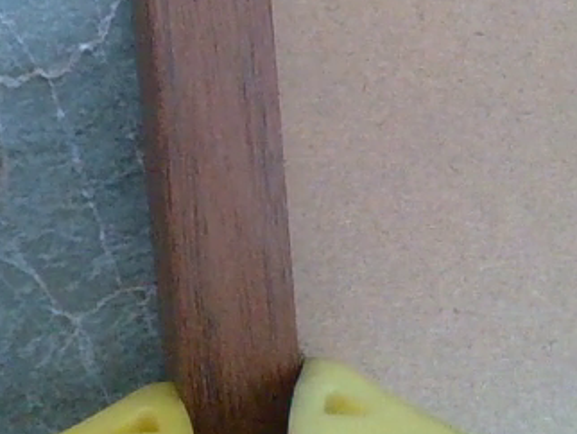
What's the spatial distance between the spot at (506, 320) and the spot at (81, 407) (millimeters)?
About 65 millimeters.

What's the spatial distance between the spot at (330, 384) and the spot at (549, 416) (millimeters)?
About 50 millimeters.

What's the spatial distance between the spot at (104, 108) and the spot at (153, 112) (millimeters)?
About 12 millimeters.

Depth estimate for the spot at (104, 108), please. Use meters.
About 0.093 meters.

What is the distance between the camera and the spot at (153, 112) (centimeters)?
About 8.4 centimeters.

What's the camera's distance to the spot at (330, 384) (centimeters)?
About 8.9 centimeters.

